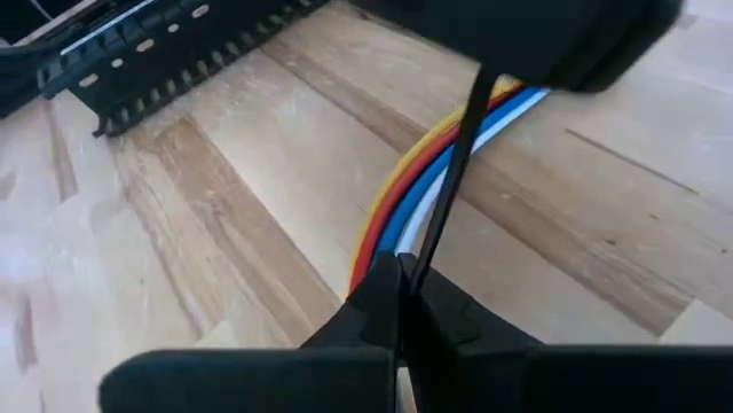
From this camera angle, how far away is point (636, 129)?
0.145 meters

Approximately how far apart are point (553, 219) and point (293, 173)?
0.120m

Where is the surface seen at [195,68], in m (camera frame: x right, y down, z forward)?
(-0.126, -0.103, 0.272)

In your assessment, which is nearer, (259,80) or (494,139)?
(494,139)

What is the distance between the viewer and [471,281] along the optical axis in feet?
0.440

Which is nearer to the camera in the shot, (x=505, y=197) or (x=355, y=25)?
(x=505, y=197)

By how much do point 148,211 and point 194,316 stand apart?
3.09 inches

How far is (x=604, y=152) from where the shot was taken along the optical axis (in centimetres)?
14.4

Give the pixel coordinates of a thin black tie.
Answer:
[452,172]

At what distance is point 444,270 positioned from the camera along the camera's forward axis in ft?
0.458

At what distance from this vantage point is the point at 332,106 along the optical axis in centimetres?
20.5

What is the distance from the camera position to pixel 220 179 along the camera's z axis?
20.1 centimetres

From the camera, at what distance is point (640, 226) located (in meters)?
0.126

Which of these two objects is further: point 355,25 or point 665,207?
point 355,25

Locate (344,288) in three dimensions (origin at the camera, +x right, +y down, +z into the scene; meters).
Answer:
(-0.009, 0.032, 0.147)

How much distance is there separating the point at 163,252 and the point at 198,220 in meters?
0.023

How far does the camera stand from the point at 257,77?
0.793ft

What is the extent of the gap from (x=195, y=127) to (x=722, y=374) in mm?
253
